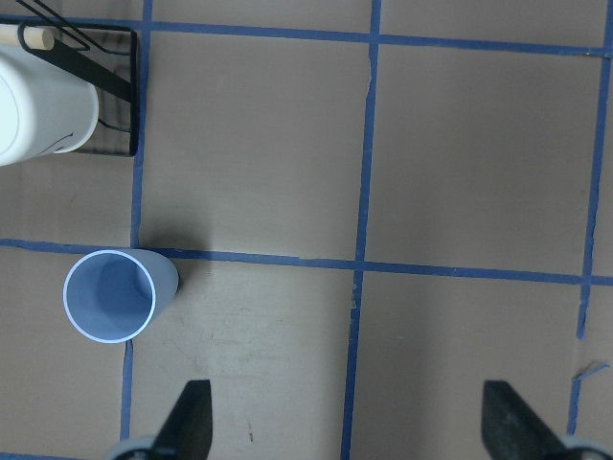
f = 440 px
**Estimate, in the real 3D scene, the distance from the spot at (347,20) to the spot at (47,156).**
~13.7 inches

**The spot at (58,118) — depth?**
~13.7 inches

**How far does the camera sit from the spot at (584,375)?**
~18.6 inches

**Which object has the greater depth, the spot at (160,289) or the spot at (234,159)?**
the spot at (234,159)

**Work out how far the spot at (584,375) is from the spot at (160,289).**
~17.6 inches

**depth of the spot at (210,40)**
~18.2 inches

